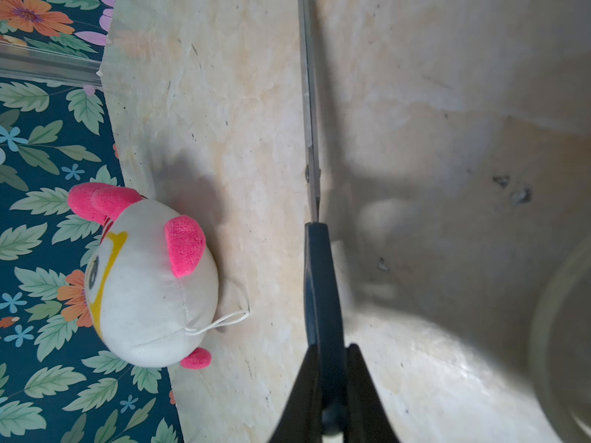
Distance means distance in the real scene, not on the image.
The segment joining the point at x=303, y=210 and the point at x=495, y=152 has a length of 8.4 cm.
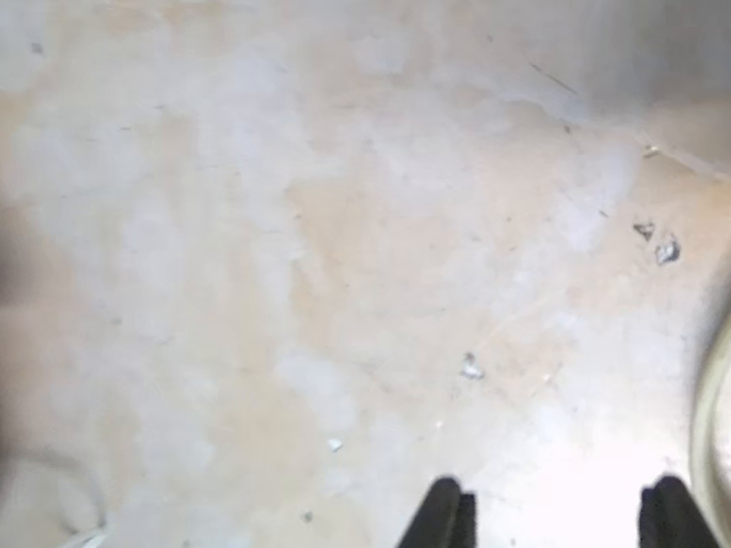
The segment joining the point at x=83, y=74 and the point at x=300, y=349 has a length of 8.9 cm.
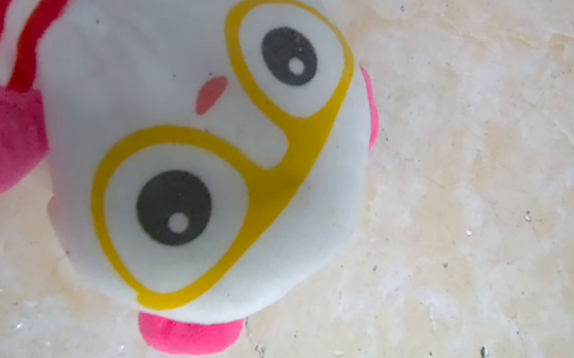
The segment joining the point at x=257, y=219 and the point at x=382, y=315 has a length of 13.0 cm.
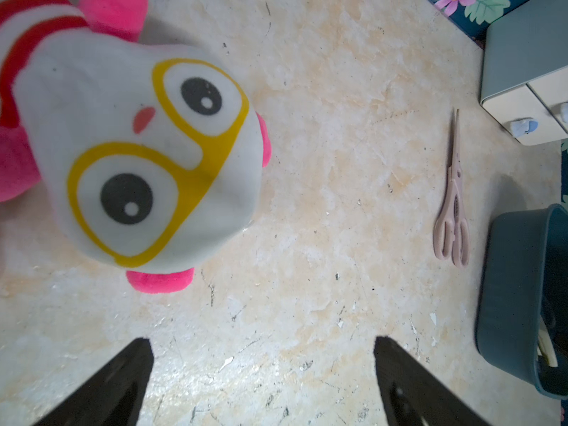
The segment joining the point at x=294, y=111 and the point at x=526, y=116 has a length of 41.9 cm.
